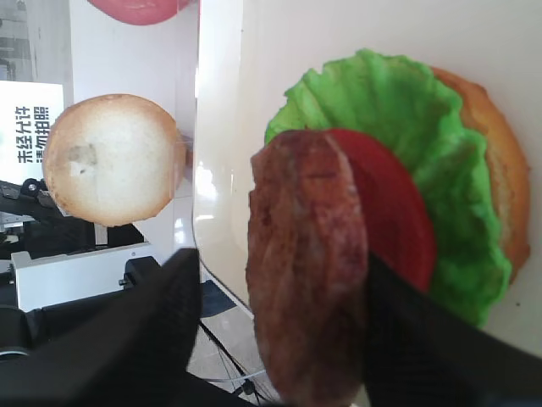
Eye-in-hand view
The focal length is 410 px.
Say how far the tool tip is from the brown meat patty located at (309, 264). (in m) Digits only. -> 0.02
